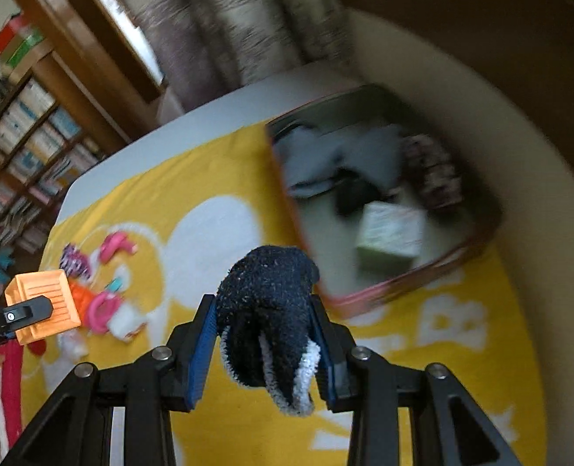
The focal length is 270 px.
Between the rolled dark navy sock at (270, 320) and point (195, 72), the greater distance from the camera belongs to point (195, 72).
When point (290, 262) and point (414, 365) are compared by distance to the camera, the closer is point (290, 262).
Between the pale green box at (390, 236) and point (123, 336), the more distant from the lens is point (123, 336).
The camera depth at point (323, 145) is 11.0 inches.
The distance from the rolled dark navy sock at (270, 320) to the pale green box at (390, 236) is 5.8 inches.
